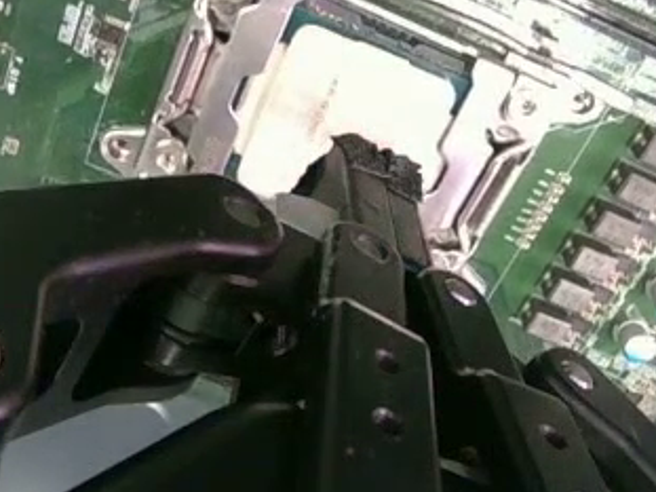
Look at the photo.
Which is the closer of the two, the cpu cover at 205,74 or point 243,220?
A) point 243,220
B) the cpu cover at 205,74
A
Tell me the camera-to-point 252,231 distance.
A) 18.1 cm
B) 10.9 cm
B
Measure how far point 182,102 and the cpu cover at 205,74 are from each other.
0.8 cm
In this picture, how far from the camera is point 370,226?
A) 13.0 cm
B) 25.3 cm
A
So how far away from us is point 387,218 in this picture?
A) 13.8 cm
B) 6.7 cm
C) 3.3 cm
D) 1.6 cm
A
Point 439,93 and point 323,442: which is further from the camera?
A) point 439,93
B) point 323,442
A
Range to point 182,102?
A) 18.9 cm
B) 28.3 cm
A
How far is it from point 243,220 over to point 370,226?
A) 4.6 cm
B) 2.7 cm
B
